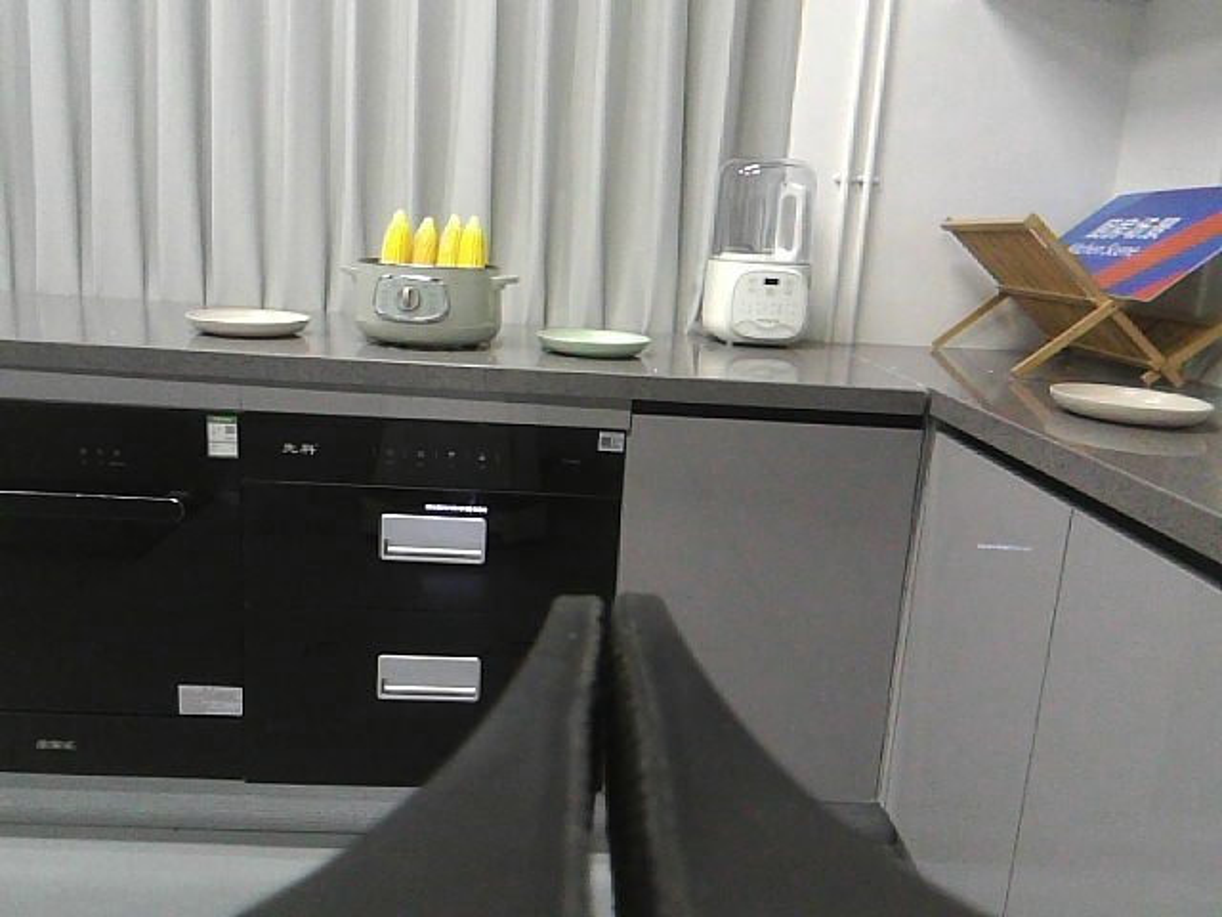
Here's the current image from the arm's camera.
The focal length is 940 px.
The white blender sits, compared with the white plate @ x=245, y=321, to the right in the photo.
Carrying the white plate @ x=245, y=321 to the wooden rack @ x=1064, y=287 means a horizontal move to the right in the frame.
Relative to the wooden rack @ x=1064, y=287, the green plate @ x=594, y=342 is on the left in the image.
In this photo, the way the pale green pot @ x=430, y=304 must go, left or right, to reach the white plate @ x=245, y=321 is left.
